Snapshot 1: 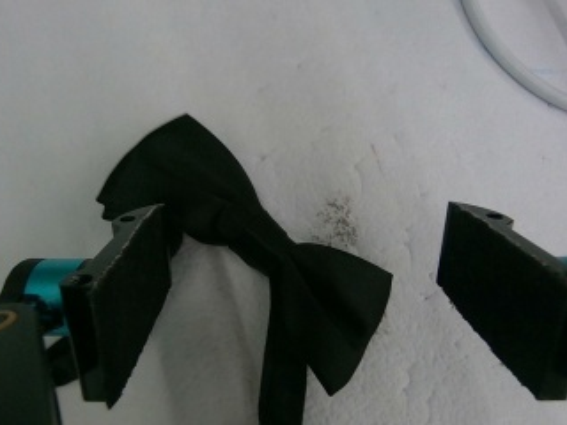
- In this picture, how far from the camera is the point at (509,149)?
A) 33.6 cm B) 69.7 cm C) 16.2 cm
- C)
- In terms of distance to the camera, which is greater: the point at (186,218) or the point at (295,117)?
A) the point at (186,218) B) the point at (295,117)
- B)
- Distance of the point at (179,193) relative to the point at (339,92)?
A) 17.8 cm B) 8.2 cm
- B)
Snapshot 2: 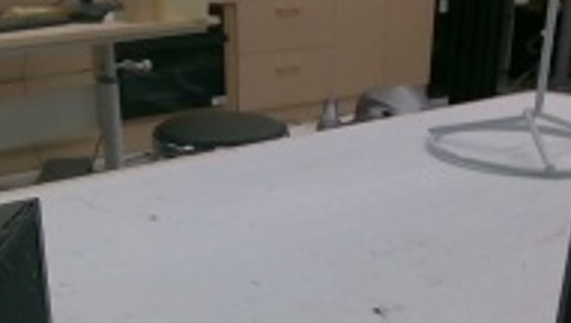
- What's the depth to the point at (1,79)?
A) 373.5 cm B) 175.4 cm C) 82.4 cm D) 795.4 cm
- B)
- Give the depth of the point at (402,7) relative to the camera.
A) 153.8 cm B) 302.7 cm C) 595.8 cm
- B)
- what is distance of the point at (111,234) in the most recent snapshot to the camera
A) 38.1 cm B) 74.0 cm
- A)
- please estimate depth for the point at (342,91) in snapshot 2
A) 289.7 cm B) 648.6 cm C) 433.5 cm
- A)
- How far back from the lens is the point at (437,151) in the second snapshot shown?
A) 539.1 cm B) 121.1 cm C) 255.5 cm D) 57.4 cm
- D)
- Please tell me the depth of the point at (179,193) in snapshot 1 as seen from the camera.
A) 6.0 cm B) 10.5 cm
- B)
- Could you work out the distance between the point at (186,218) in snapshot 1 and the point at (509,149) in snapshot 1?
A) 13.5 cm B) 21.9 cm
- A)
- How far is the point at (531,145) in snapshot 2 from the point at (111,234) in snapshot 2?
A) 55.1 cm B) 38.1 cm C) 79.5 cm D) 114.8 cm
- B)
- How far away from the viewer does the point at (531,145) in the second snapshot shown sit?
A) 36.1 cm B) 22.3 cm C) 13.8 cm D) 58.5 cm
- D)
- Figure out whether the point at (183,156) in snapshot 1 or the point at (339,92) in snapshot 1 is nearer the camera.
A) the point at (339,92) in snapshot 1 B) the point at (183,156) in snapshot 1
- B)
